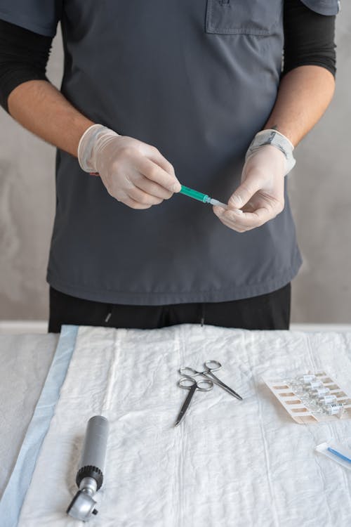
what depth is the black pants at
I'd say 1.61 metres.
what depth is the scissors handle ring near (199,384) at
I'd say 1.38 metres.
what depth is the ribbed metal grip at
I'd say 1.21 metres.
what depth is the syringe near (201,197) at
I'd say 1.40 metres.
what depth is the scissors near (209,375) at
I'd say 1.40 metres.
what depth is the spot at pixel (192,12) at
I'd say 1.49 metres.
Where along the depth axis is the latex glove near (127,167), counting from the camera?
Roughly 1.41 metres.
